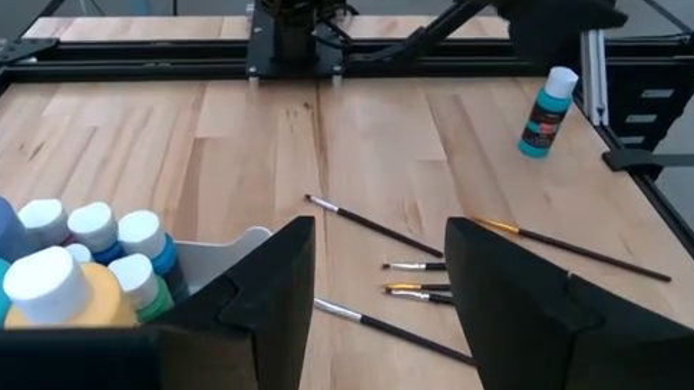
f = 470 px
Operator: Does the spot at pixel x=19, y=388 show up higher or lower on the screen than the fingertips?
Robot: Lower
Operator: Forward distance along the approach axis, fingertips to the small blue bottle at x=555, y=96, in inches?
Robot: 14.2in
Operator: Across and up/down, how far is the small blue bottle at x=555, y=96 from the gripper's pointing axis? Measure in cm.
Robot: Right by 20.4cm, then down by 4.3cm
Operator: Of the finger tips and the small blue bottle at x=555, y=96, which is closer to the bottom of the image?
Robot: The finger tips
